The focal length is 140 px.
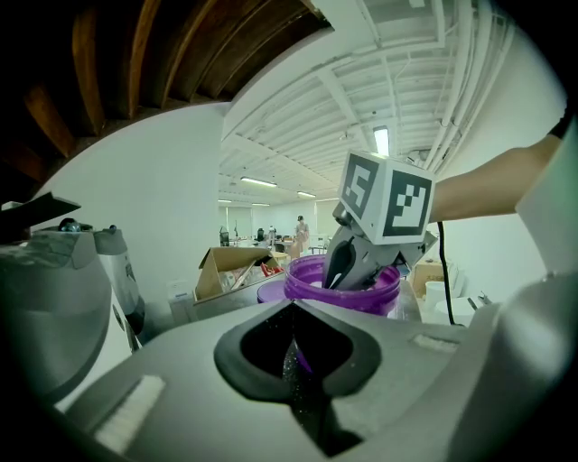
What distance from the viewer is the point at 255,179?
337.7 centimetres

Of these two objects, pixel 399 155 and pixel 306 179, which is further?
pixel 306 179

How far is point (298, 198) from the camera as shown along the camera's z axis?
15.726 ft

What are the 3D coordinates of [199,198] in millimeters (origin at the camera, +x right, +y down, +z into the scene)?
(-837, -310, 1104)

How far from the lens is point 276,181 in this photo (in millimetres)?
4058

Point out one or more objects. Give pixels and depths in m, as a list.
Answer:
- tub (346, 300): 0.115 m

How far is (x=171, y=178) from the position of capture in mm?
864

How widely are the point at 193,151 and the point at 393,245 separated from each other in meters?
1.51

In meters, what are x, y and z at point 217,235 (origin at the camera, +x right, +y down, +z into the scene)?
(-0.746, 0.036, 1.300)

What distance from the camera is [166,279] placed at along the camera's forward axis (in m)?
0.86

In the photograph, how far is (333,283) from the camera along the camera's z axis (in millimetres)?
174

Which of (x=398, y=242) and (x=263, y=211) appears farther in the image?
(x=263, y=211)

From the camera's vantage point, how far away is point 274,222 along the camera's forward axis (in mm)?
4894

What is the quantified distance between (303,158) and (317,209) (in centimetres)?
225.8

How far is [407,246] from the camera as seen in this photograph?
0.333 feet

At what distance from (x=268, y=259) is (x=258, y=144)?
217.9 cm

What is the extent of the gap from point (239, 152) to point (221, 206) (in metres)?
2.39

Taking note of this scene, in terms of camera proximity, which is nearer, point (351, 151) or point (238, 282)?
point (351, 151)
